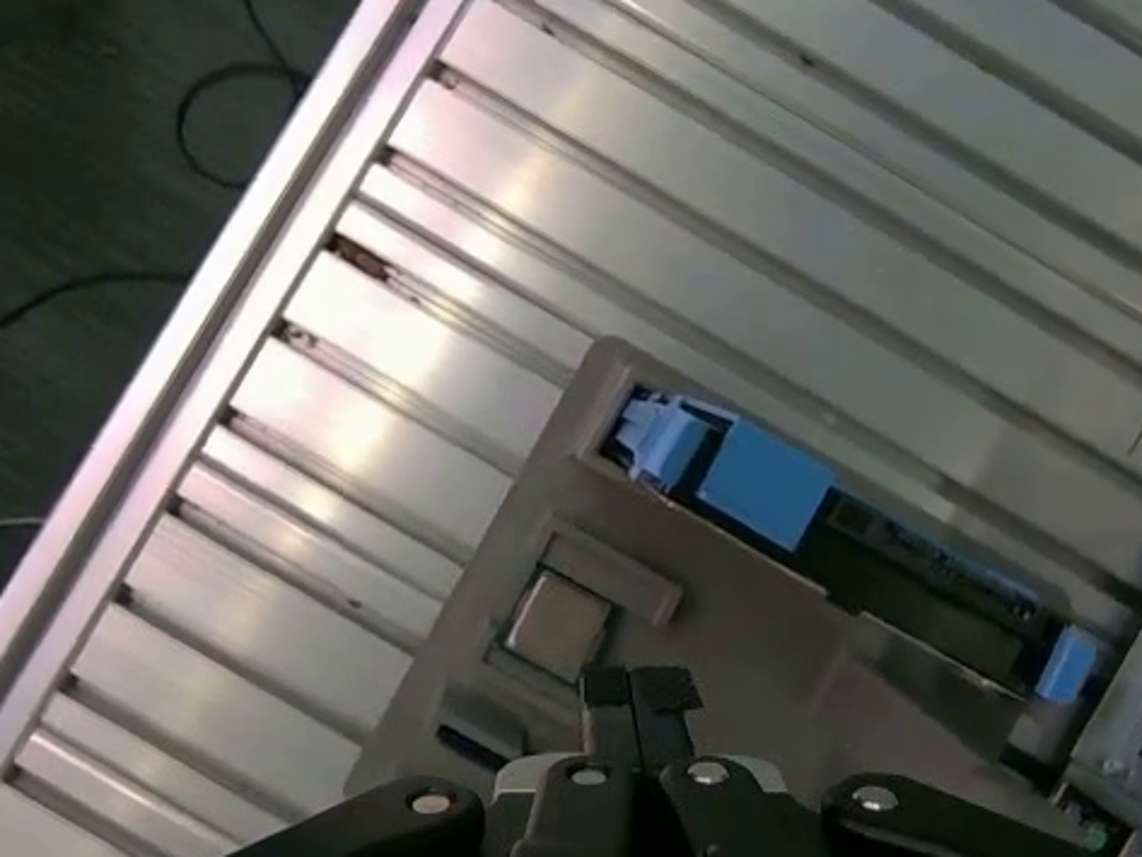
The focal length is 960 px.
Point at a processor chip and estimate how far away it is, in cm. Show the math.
Position in the image: (566, 619)
Edge pixels: (537, 667), (580, 586)
Apparent size = sqrt((580 - 537)^2 + (667 - 586)^2) = 92 px
Actual size ≈ 3.3 cm
Distance = focal length * actual size / apparent size = 960 * 3.3 / 92 = 34.4 cm
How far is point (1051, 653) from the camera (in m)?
0.22
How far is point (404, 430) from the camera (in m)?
0.38
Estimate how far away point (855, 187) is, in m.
0.39
